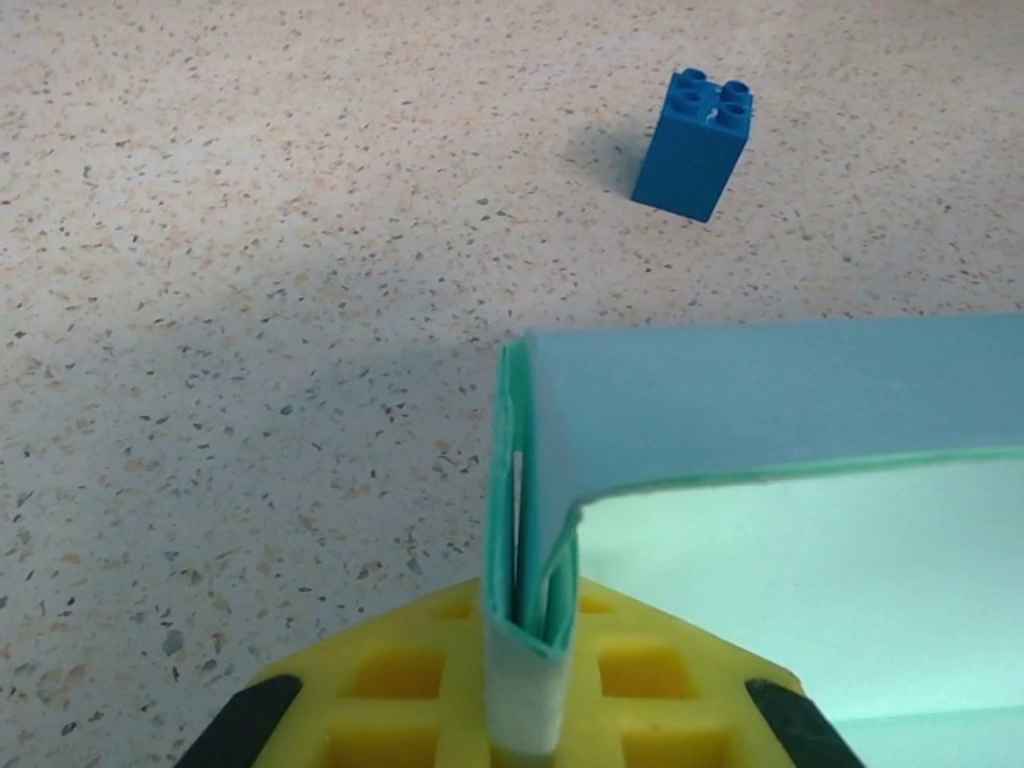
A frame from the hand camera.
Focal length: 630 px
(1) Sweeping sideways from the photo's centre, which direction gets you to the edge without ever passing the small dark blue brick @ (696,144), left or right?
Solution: Left.
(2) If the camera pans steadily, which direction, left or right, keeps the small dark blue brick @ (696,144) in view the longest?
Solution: Right.
